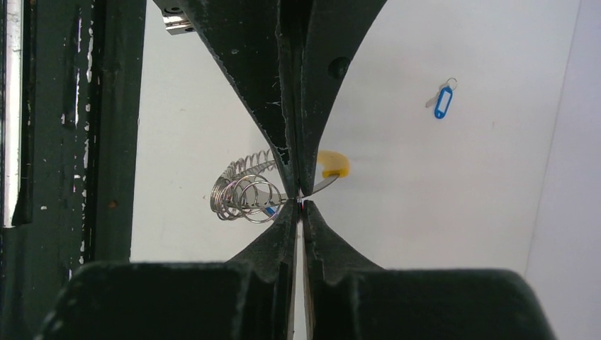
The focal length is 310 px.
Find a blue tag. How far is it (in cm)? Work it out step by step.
Location: (445, 95)
Opposite edges: (437, 117), (449, 86)
Size in the image = √((449 - 437)² + (117 - 86)²) = 33 px
Real size ≈ 5.0 cm
Distance = focal length · real size / size in the image = 310 · 5.0 / 33 = 47.0 cm
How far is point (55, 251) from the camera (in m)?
0.283
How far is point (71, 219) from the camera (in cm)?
28.5
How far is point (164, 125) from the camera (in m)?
0.309
